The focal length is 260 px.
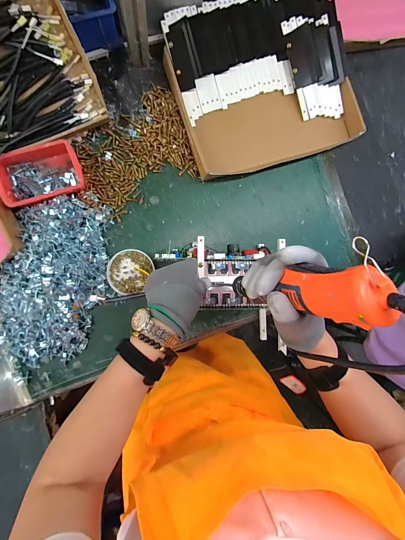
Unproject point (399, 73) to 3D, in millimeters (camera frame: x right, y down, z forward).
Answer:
(527, -527, 648)

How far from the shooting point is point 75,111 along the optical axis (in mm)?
521

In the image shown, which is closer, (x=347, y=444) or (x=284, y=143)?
(x=347, y=444)

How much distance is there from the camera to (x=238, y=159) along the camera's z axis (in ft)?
1.971

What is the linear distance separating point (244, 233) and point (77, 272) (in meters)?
0.375

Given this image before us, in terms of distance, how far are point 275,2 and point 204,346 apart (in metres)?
0.868

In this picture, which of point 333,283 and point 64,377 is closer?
point 333,283

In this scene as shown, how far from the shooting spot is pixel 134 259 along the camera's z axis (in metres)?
0.584

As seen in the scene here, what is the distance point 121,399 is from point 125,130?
535 millimetres

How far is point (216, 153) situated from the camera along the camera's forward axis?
59.0cm

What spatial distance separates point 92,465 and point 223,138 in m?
0.632

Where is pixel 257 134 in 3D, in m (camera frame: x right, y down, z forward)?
(0.135, -0.334, 0.613)

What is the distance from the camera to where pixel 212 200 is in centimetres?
60.4

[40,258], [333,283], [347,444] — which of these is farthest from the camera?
[40,258]

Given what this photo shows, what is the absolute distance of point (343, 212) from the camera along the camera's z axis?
0.637m

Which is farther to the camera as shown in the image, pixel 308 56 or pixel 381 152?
pixel 381 152

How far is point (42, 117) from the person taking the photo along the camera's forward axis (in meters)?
0.511

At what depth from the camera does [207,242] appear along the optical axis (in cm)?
60.6

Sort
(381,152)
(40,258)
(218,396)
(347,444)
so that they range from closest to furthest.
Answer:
(347,444) < (218,396) < (40,258) < (381,152)

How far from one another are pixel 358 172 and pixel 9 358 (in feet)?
3.015

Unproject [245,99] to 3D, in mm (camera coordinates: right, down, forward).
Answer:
(104, -415, 599)

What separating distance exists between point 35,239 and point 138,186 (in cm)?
23.1

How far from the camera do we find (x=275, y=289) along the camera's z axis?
28.4cm
